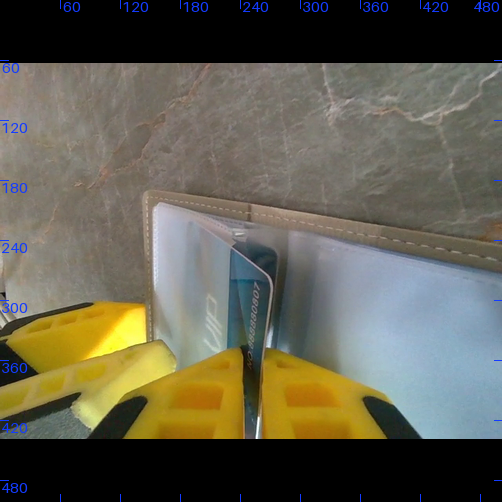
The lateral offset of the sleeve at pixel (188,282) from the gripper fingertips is 2.7 centimetres left.
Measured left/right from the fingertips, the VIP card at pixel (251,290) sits 0.1 centimetres left.
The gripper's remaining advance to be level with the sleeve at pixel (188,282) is 3.7 centimetres.
